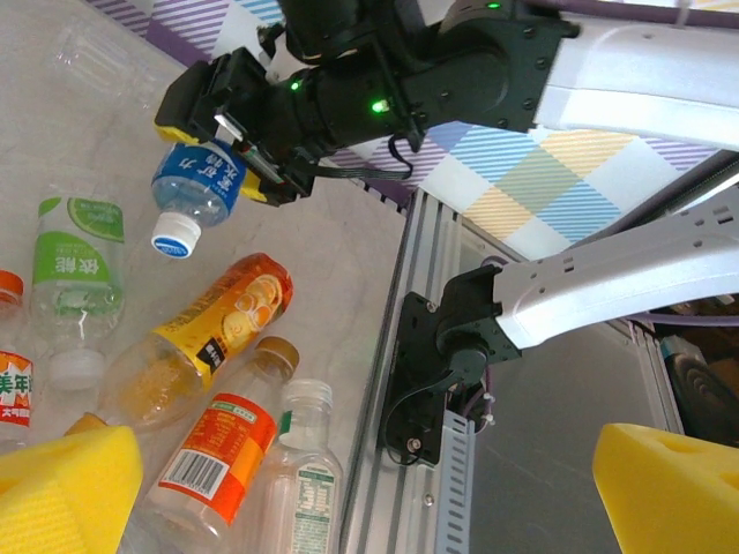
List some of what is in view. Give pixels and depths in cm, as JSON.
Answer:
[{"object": "blue-labelled bottle", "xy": [196, 189], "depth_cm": 33.1}]

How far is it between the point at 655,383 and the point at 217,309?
2.579 ft

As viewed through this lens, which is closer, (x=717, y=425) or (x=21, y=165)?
(x=21, y=165)

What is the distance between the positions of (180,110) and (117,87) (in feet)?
0.819

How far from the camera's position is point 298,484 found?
321mm

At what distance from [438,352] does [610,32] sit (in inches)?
11.65

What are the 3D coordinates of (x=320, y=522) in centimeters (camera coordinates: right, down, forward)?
(-3.0, 17.0, 31.3)

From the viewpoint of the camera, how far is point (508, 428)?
0.541m

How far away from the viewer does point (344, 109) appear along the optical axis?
0.281m

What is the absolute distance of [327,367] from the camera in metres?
0.453

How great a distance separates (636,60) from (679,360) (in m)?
1.168

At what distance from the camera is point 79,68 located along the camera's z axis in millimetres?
479

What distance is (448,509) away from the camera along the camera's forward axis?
442 millimetres

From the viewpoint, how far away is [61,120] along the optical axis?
1.426 feet

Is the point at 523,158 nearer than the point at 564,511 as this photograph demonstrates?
No

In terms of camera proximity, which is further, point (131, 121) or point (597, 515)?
point (597, 515)

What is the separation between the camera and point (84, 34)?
0.508 metres

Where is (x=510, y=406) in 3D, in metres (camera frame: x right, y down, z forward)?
(0.185, 0.160, 0.565)
